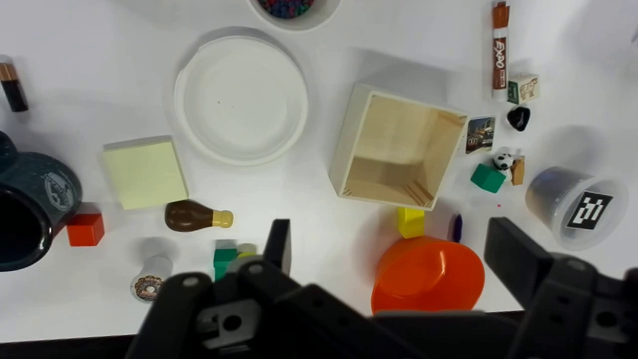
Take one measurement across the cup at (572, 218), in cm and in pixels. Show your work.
True span ≈ 11.5 cm
Opposite edges: (566, 248), (582, 173)
Apparent span = √((582 - 566)² + (248 - 173)²) = 77 px
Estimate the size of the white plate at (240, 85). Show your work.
True span ≈ 14.9 cm
Opposite edges: (191, 59), (293, 143)
Apparent span = √((293 - 191)² + (143 - 59)²) = 132 px
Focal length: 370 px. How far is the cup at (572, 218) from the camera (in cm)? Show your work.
Distance from the camera = focal length · true span / apparent span = 370 · 11.5 / 77 = 55.3 cm
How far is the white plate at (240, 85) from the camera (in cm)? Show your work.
Distance from the camera = focal length · true span / apparent span = 370 · 14.9 / 132 = 41.8 cm
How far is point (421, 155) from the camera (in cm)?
51.0
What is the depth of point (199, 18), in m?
0.39
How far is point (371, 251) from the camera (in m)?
0.57
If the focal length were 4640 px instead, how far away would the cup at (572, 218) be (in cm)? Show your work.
Distance from the camera = focal length · true span / apparent span = 4640 · 11.5 / 77 = 693.0 cm
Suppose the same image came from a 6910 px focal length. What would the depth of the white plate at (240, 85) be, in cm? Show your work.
Distance from the camera = focal length · true span / apparent span = 6910 · 14.9 / 132 = 780.0 cm
